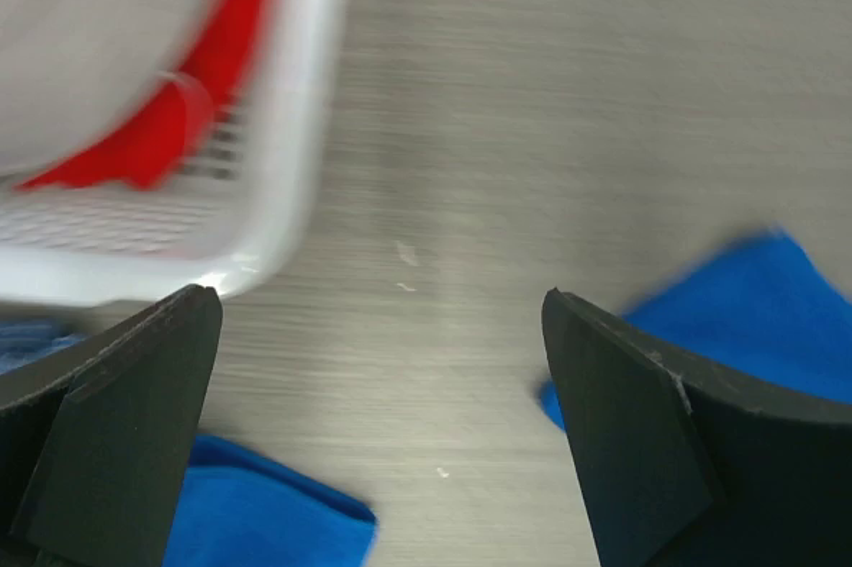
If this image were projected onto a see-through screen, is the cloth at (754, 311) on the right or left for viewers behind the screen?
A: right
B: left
B: left
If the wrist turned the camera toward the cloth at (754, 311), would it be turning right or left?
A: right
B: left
A: right
